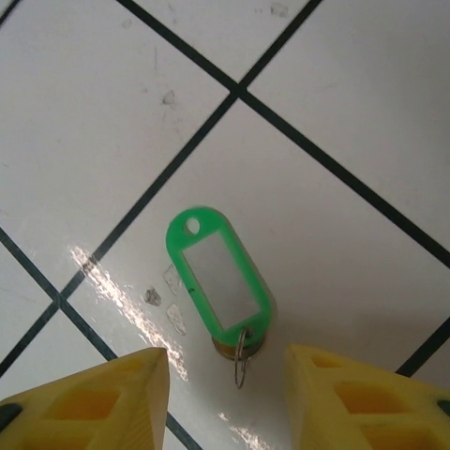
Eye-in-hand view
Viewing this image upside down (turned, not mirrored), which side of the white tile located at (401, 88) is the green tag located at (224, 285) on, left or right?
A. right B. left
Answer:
A. right
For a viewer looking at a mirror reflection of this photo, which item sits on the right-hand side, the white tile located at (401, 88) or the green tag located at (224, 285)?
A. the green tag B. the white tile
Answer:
A. the green tag
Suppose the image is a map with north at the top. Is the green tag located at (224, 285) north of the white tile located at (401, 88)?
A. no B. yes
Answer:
A. no
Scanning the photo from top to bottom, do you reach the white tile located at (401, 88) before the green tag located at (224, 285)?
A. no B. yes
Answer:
B. yes
